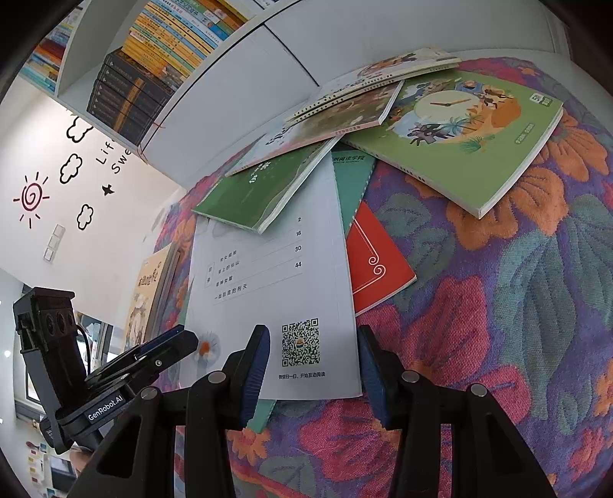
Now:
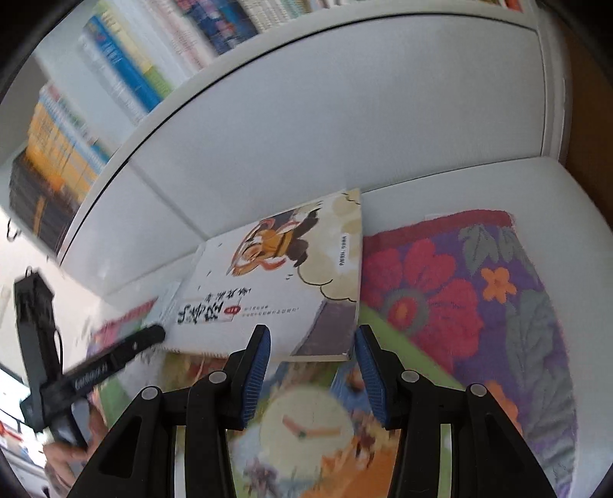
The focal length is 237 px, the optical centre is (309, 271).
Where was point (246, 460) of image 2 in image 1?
[407, 128]
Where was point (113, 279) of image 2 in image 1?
[205, 150]
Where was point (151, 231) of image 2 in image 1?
[267, 82]
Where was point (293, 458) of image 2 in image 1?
[447, 113]
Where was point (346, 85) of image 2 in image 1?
out of view
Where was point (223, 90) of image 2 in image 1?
out of view
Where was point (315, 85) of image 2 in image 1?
out of view
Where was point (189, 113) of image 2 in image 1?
out of view
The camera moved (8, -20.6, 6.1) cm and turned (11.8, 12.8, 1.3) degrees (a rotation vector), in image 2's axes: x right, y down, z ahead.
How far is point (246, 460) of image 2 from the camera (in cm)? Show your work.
In image 1: (407, 128)
Lens distortion: too large to triangulate
Depth ≈ 11.7 cm
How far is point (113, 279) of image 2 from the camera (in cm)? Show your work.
In image 1: (205, 150)
Lens distortion: too large to triangulate
Depth ≈ 39.4 cm
